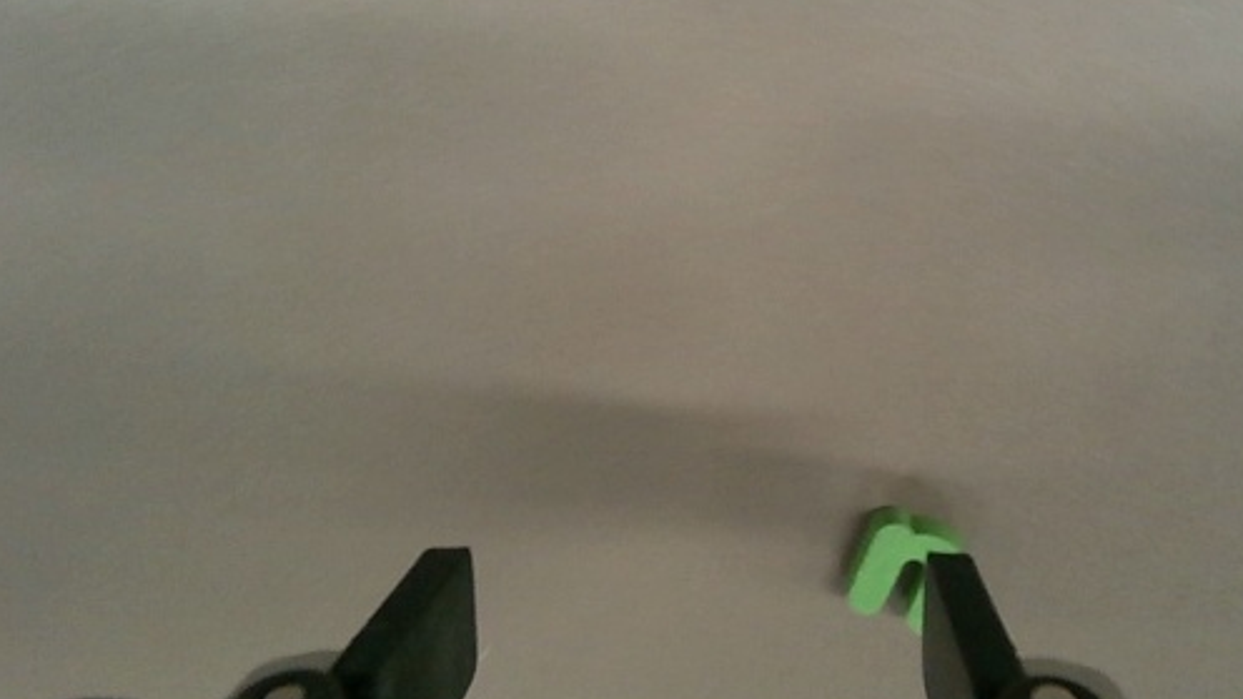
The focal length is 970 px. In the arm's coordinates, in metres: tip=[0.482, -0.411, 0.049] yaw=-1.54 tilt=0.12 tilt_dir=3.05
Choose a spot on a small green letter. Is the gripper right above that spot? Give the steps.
Small green letter: pixel (890, 557)
Going straight down, the gripper lands at: (714, 481)
Error right in the picture ~ 0.039 m
Error up in the picture ~ -0.016 m
Picture right, in the arm's axes = (cos(yaw), sin(yaw)) = (cos(-1.54), sin(-1.54)) = (0.031, -1.000)
Picture up, in the arm's axes = (-sin(yaw), cos(yaw)) = (1.000, 0.031)
Move = error right * picture right + error up * picture up = 0.039 * (0.031, -1.000) + (-0.016) * (1.000, 0.031) = (-0.015, -0.039) m
New position = tip + move = (0.482, -0.411) + (-0.015, -0.039) = (0.467, -0.450) m
Length of the move = sqrt((-0.015)**2 + (-0.039)**2) = 0.042 m
Lined up (within 0.02 m)? 0.042 >= 0.02, so no
